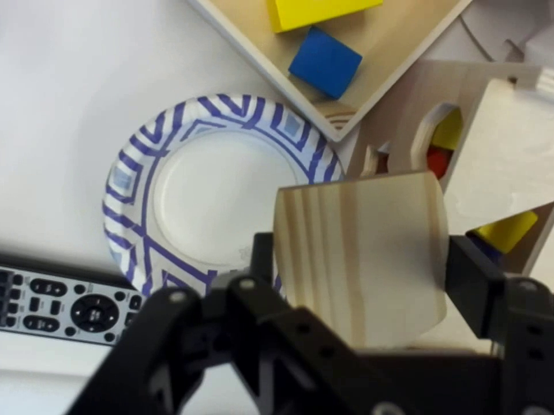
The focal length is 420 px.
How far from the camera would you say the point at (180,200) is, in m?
About 0.278 metres.
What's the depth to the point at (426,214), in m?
I'd say 0.156 metres.
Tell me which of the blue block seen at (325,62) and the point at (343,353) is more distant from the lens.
The blue block seen at (325,62) lies farther out.
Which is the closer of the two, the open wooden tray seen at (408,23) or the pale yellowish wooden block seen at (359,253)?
Going with the pale yellowish wooden block.
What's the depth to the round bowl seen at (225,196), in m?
The camera is 0.282 metres from the round bowl seen at (225,196).
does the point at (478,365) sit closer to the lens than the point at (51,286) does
Yes.
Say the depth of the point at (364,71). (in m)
About 0.258 metres.
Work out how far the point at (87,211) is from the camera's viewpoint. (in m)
Close to 0.274 metres.
